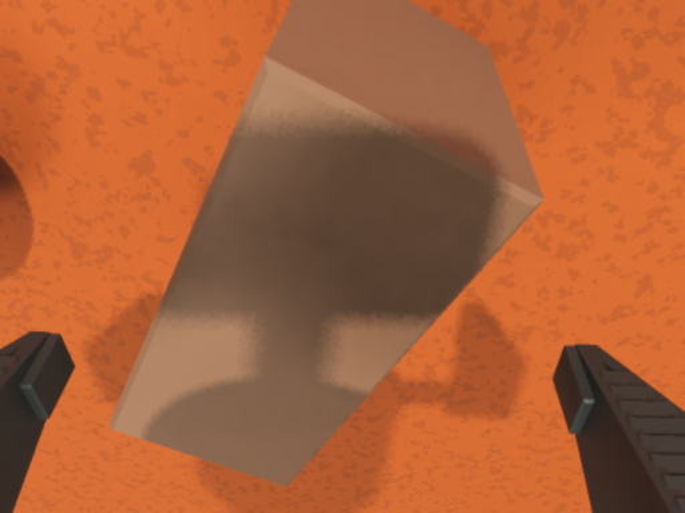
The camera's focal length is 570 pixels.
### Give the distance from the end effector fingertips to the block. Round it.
About 0.03 meters.

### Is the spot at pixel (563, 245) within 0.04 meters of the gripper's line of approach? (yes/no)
No.

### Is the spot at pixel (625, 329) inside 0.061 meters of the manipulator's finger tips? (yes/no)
No.

